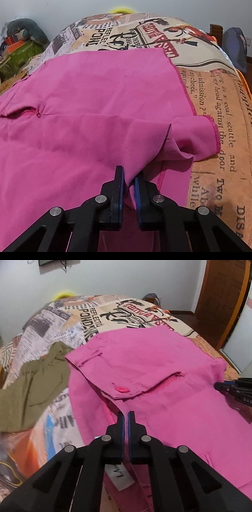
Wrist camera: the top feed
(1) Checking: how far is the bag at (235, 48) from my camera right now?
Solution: 0.811 metres.
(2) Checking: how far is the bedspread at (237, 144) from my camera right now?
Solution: 0.115 metres.
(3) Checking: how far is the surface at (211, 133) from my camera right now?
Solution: 0.108 metres.
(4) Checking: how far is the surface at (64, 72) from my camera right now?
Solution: 0.201 metres.
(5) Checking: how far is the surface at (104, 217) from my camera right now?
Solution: 0.063 metres.
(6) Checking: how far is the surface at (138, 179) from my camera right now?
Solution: 0.095 metres.
